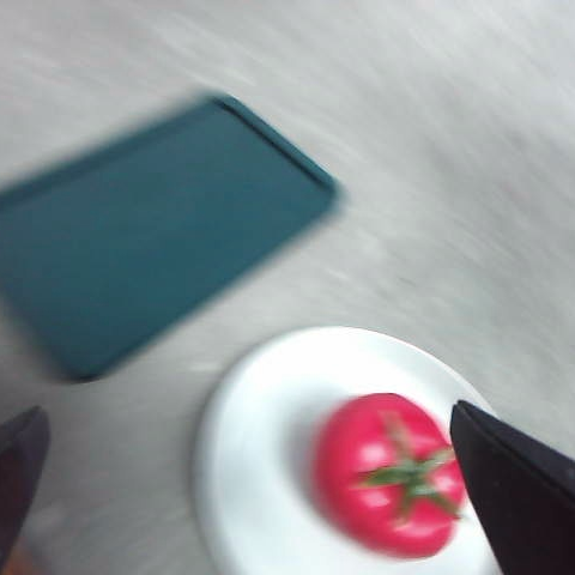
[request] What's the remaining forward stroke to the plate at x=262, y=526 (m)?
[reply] 0.125 metres
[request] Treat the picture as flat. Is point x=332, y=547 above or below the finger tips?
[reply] below
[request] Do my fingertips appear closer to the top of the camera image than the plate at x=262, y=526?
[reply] yes
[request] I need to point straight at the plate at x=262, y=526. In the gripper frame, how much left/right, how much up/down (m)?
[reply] right: 0.005 metres, then down: 0.152 metres
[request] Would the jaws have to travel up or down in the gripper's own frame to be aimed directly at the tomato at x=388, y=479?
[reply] down
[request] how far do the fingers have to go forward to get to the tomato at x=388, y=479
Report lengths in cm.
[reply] 10.7 centimetres
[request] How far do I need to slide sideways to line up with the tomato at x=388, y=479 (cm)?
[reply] right: 6.4 centimetres
